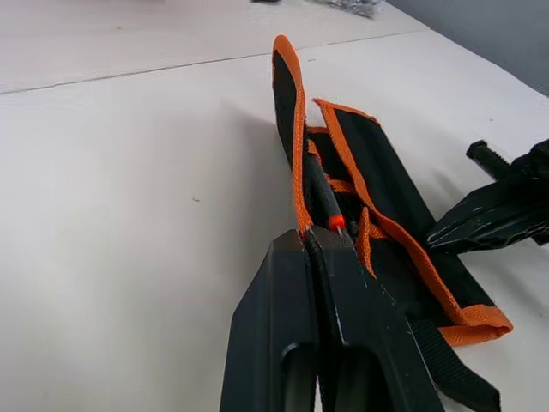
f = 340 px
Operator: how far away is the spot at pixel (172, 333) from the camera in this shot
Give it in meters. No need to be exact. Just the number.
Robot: 0.13
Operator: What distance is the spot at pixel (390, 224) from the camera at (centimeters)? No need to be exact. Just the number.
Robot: 18
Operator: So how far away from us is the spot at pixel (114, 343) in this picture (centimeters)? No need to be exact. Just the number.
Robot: 12
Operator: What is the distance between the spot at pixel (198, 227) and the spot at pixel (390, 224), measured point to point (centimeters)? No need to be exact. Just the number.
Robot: 10
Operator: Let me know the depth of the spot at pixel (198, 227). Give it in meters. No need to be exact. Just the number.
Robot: 0.16
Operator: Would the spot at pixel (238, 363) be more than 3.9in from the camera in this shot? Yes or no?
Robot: no
